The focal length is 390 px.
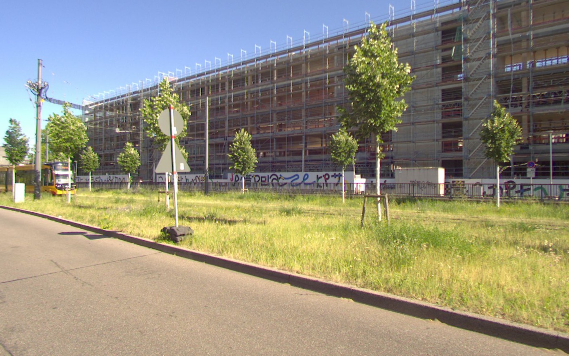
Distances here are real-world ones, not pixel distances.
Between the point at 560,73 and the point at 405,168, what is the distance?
16995mm

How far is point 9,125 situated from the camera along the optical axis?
2922 centimetres

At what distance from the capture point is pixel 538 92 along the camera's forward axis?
125 ft

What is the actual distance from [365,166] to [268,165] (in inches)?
654

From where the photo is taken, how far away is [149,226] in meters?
10.7

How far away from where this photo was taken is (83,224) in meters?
11.6

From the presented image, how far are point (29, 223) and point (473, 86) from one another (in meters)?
42.5

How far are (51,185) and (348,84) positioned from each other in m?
35.5

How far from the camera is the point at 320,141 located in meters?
59.5

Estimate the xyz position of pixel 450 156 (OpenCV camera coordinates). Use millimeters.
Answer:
(18367, -2328, 43379)

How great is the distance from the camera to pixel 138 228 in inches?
398

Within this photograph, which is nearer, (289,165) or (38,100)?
(38,100)

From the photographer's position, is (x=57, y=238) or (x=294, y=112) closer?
(x=57, y=238)

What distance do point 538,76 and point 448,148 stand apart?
1092cm

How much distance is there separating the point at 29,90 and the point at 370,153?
3632 cm

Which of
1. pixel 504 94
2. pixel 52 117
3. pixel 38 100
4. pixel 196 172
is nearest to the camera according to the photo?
pixel 52 117

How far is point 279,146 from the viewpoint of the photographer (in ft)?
226

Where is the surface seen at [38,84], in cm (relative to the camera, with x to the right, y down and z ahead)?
(-1694, -626, 2595)

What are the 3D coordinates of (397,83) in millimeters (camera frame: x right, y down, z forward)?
(2858, -2313, 9830)

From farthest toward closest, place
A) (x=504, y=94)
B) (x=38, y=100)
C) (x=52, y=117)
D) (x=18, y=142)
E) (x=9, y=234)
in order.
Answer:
(x=504, y=94) > (x=18, y=142) > (x=38, y=100) > (x=52, y=117) > (x=9, y=234)

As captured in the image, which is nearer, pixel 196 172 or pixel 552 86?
pixel 552 86

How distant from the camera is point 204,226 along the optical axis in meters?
10.6

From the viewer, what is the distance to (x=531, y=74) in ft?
127
